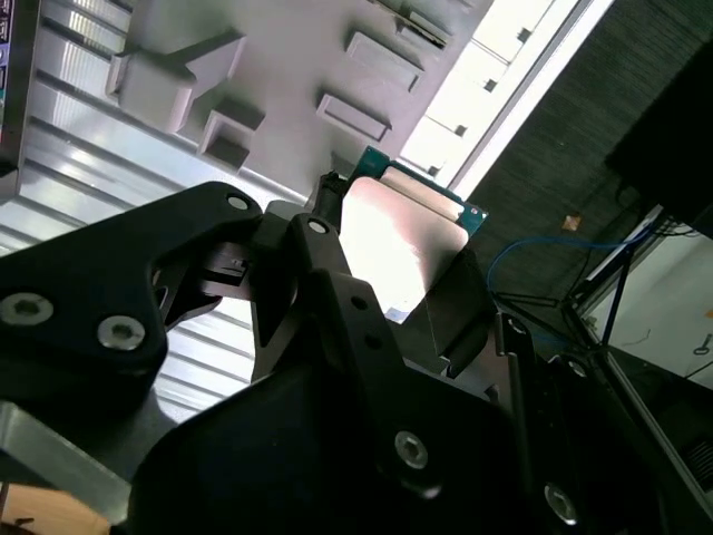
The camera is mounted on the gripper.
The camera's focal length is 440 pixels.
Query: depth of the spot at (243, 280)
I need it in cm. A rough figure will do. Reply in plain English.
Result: The camera sees the spot at (243, 280) at a depth of 11 cm.
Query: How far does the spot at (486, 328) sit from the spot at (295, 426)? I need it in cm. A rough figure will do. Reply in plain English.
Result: The Euclidean distance from the spot at (295, 426) to the spot at (486, 328) measures 8 cm.
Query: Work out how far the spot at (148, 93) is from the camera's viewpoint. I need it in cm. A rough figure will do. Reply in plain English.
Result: Relative to the camera, the spot at (148, 93) sits at a depth of 20 cm.
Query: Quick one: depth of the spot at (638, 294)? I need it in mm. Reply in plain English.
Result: Looking through the camera, the spot at (638, 294) is about 1281 mm away.
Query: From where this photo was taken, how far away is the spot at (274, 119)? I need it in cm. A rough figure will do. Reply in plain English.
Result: The distance from the camera to the spot at (274, 119) is 34 cm.
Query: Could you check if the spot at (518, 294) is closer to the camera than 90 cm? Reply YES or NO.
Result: NO.
